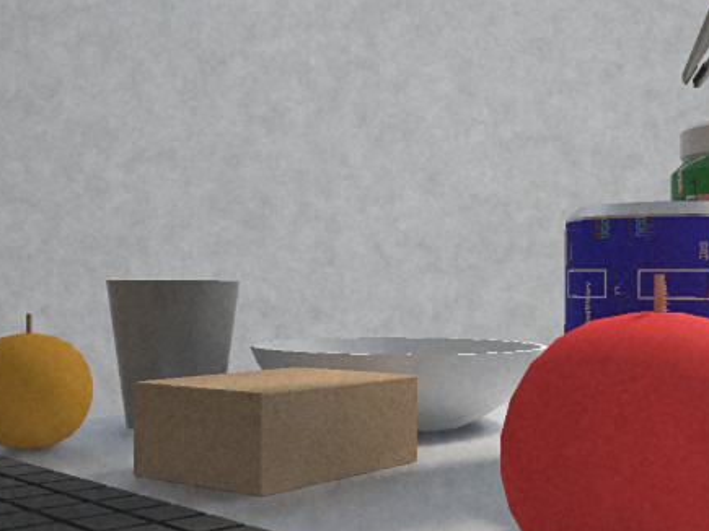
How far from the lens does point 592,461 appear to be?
0.836 ft

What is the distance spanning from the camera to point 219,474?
43.7 cm

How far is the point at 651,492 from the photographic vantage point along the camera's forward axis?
248 millimetres

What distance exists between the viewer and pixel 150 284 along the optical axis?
59.9 cm

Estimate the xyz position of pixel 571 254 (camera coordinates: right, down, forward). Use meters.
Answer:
(0.072, -0.003, 0.364)

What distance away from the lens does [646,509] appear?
24.9 cm

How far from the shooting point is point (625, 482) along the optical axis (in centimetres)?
25.1

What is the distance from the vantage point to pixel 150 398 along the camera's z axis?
462 mm

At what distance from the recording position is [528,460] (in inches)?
10.61

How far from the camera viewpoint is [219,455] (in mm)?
437

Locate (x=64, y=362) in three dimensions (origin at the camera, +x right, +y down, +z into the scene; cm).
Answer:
(-14.2, 4.8, 53.3)

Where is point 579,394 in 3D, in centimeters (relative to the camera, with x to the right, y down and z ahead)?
(5.5, 3.1, 26.3)
